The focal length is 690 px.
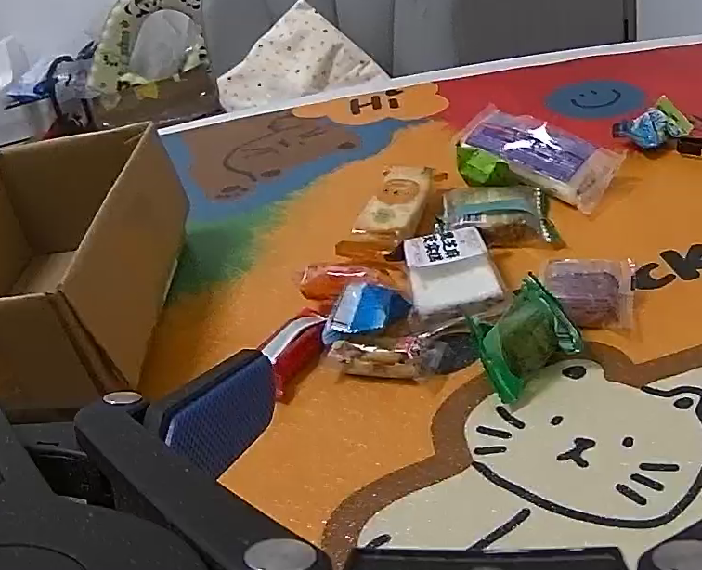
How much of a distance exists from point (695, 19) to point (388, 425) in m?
1.651

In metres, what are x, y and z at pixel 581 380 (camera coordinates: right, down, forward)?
(0.118, 0.052, 0.348)

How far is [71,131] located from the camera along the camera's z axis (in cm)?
215.9

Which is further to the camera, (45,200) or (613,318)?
(45,200)

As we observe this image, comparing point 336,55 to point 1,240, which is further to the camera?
point 336,55

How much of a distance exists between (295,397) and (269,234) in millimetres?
178

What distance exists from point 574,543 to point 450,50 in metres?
0.976

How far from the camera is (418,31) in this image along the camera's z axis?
44.60 inches

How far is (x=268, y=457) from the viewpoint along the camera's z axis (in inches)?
14.02

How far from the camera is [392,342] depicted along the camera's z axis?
0.375 meters

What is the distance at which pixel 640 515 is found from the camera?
0.911ft

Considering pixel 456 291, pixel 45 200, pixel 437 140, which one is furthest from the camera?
pixel 437 140

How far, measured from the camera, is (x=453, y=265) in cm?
41.2

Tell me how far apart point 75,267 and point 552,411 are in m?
0.258

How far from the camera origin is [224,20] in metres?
1.175

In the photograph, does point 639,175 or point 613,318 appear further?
point 639,175

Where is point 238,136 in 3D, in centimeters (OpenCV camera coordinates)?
(-11.8, -14.9, 69.6)

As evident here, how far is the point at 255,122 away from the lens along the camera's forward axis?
0.718 meters

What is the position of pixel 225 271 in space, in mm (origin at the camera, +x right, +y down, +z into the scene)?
(-92, -8, 503)

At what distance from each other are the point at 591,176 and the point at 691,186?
79mm

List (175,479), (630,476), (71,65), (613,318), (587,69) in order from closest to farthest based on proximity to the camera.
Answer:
(175,479) → (630,476) → (613,318) → (587,69) → (71,65)

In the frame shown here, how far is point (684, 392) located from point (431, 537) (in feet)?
0.483

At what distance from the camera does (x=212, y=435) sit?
0.374 ft
